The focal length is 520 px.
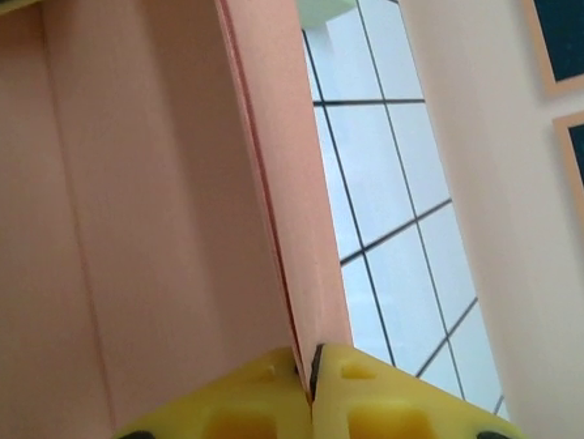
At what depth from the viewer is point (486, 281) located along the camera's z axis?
1.709 ft

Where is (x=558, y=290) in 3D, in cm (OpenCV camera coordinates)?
(26.0, 6.9, 50.0)

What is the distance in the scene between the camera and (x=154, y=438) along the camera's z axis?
6.4 cm

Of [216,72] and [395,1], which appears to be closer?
[216,72]

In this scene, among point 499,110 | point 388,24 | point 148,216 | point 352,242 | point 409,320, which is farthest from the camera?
point 499,110

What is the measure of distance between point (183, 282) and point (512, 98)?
0.442 m

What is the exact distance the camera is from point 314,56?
13.18 inches

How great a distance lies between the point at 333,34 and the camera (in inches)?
14.38

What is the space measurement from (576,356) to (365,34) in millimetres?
369

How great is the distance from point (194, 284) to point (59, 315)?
0.159 feet

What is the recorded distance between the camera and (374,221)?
361 mm

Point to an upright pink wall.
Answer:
(277, 131)

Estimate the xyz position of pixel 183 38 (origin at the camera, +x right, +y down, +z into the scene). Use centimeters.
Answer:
(-2.7, -4.5, 12.6)

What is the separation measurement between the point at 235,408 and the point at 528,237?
0.495 metres

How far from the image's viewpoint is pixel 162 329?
0.148m

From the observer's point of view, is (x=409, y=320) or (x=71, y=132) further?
(x=409, y=320)

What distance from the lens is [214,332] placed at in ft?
0.452

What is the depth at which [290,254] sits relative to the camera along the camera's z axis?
3.02 inches
